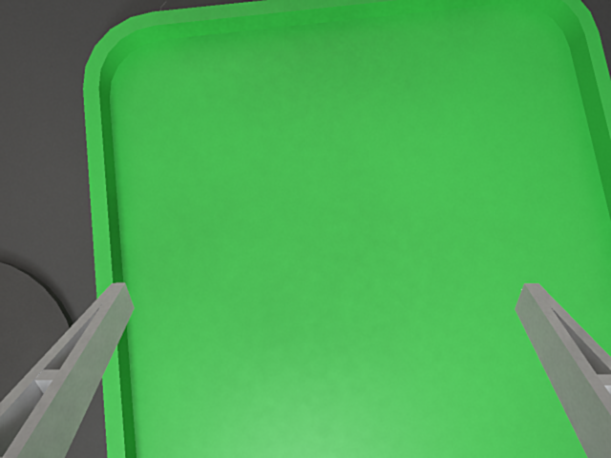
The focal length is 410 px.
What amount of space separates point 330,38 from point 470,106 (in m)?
0.071

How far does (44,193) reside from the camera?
0.587ft

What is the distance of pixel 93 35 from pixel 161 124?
56 mm

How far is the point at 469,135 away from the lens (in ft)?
0.608

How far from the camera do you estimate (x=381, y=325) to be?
172 millimetres

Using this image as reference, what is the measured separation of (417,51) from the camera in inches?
7.49

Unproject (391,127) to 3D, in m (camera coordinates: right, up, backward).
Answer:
(0.039, 0.046, -0.185)

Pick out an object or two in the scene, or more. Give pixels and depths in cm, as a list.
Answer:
- tray (347, 224): 17.8 cm

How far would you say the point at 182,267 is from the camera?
17.3 centimetres

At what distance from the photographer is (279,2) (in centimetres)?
18.0

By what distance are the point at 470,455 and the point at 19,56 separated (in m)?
0.261

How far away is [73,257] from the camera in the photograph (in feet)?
0.576

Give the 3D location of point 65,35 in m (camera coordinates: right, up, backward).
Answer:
(-0.110, 0.089, -0.189)

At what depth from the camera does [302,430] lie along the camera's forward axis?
0.166 m

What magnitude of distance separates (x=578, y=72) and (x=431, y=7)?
0.074m
